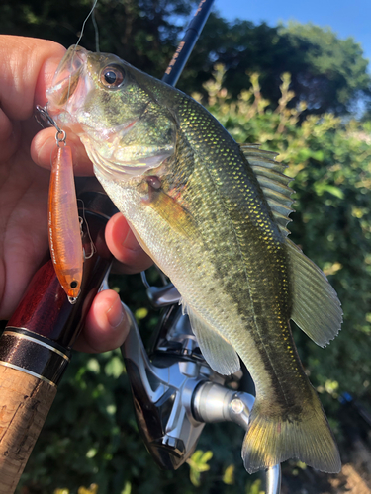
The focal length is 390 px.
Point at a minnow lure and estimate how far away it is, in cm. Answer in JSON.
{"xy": [63, 217], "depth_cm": 12.3}
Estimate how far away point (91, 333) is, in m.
0.153
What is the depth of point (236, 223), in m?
0.140
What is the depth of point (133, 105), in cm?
14.4
